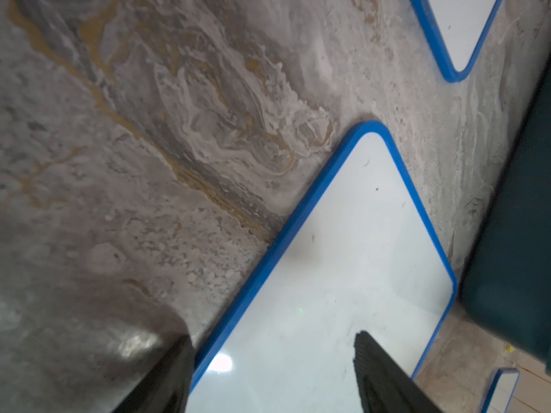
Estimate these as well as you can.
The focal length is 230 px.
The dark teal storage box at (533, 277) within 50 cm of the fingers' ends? Yes.
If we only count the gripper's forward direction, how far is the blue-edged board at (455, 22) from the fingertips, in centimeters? 11.5 cm.
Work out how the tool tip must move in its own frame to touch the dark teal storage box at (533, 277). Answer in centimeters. 22.4 cm right, 4.9 cm down and 9.1 cm forward.
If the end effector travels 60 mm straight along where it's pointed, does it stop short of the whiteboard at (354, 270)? No.
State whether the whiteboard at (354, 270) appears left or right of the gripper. Right.
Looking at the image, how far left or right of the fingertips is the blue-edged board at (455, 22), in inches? 4.4 in right.
